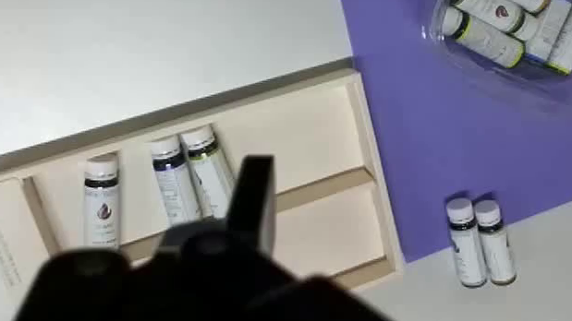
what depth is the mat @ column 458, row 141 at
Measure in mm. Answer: 570
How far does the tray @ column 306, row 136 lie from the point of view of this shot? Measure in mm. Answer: 537
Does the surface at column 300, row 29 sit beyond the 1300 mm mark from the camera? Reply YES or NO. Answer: NO.
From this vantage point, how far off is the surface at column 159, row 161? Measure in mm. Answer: 503
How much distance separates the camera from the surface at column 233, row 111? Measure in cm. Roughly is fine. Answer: 50
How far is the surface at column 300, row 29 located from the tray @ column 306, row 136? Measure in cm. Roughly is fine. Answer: 9
